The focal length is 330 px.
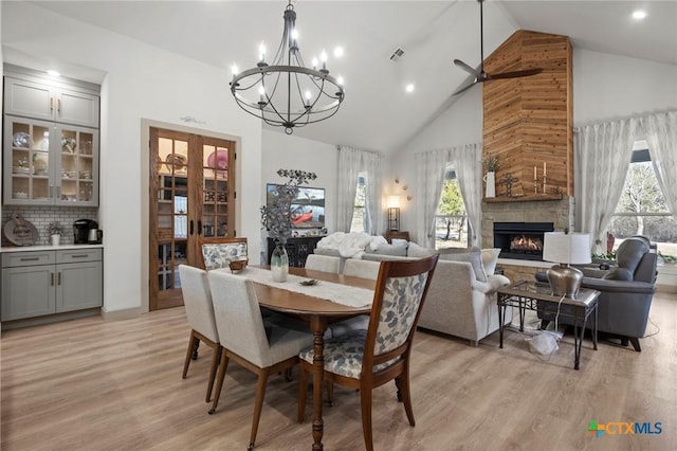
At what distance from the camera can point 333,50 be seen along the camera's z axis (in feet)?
16.7

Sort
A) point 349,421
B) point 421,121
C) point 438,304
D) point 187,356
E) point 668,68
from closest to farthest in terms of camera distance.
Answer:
1. point 349,421
2. point 187,356
3. point 438,304
4. point 668,68
5. point 421,121

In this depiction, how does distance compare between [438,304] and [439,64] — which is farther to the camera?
[439,64]

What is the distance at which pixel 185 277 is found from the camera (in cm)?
228

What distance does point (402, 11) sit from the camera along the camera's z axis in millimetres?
4812

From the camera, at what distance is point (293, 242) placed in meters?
6.11

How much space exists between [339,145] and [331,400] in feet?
20.3

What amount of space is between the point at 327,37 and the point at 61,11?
3.09 m

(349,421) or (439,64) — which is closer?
(349,421)

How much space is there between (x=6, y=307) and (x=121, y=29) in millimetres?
3276

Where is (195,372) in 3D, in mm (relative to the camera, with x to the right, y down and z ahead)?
(-1138, 1163, 2611)

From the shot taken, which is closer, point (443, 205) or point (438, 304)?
point (438, 304)

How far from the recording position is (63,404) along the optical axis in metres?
2.15

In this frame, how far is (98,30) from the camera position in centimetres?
372

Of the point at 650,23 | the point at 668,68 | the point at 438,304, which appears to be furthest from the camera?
the point at 668,68

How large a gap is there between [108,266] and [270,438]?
124 inches

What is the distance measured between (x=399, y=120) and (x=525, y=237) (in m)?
3.65

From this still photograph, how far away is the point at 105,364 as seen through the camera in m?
2.72

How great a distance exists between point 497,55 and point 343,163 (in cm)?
382

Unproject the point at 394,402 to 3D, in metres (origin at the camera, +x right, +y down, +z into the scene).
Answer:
(0.37, 1.18, 2.19)

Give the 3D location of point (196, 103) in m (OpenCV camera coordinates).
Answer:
(-1.93, -1.66, 4.46)

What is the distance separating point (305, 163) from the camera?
6977 millimetres

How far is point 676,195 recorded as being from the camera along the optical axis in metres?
5.16
